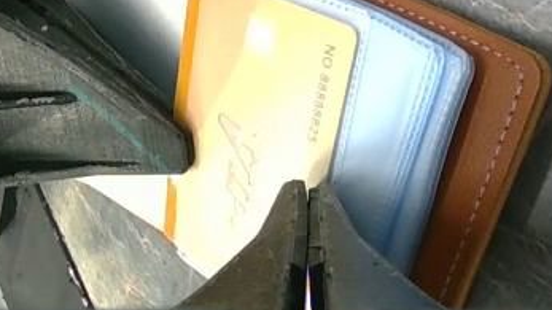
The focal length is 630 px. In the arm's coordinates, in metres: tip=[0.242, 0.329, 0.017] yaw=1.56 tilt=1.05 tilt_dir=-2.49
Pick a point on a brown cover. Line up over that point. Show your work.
Brown cover: pixel (487, 153)
Where the gripper would land: (339, 189)
Offset right in the picture ≈ 0.045 m
Offset up in the picture ≈ 0.015 m
Picture right, in the arm's axes = (cos(yaw), sin(yaw)) = (cos(1.56), sin(1.56)) = (0.011, 1.000)
Picture up, in the arm's axes = (-sin(yaw), cos(yaw)) = (-1.000, 0.011)
Move = offset right · picture right + offset up · picture up = 0.045 · (0.011, 1.000) + 0.015 · (-1.000, 0.011) = (-0.015, 0.045) m
New position = tip + move = (0.242, 0.329) + (-0.015, 0.045) = (0.227, 0.374) m
Distance to move = √((-0.015)² + 0.045²) = 0.047 m
Lined up to begin with (within 0.02 m)? 0.047 ≥ 0.02, so no
